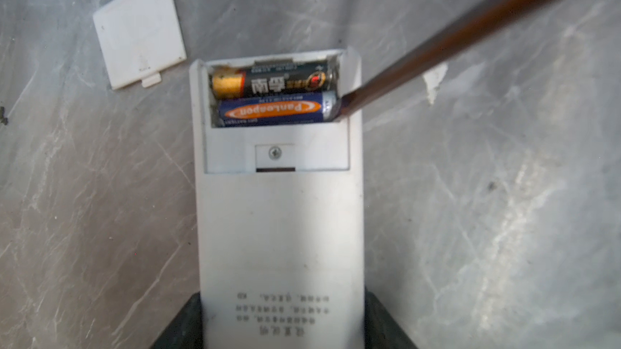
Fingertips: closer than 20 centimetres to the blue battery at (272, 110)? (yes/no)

yes

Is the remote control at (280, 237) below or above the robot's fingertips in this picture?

above

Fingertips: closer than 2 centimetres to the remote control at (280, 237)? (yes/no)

no

